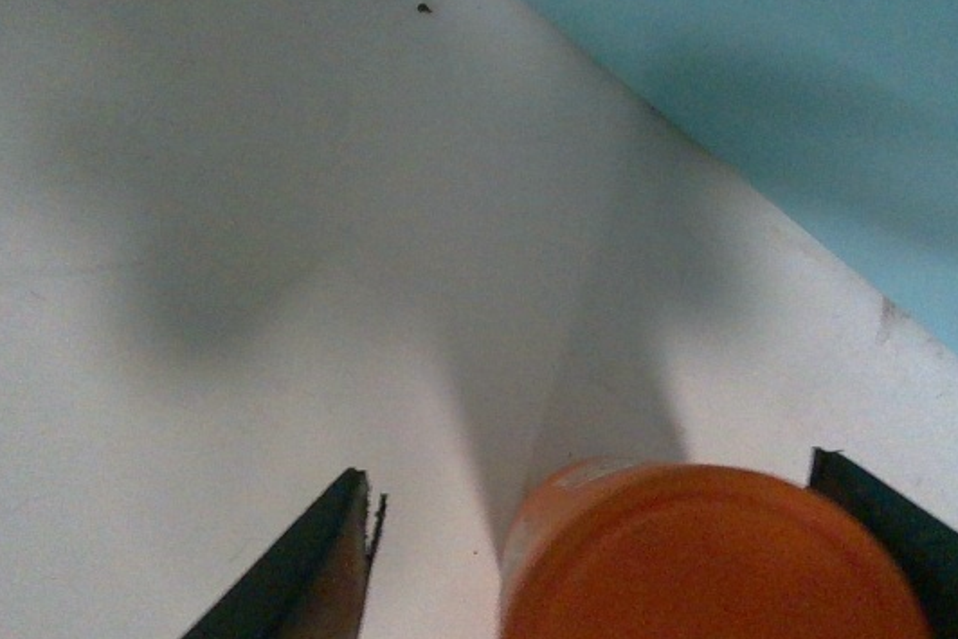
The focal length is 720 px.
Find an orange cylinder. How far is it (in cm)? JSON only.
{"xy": [717, 614], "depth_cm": 7.3}
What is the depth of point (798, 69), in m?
0.118
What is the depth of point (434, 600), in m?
0.144
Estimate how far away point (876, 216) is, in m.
0.136
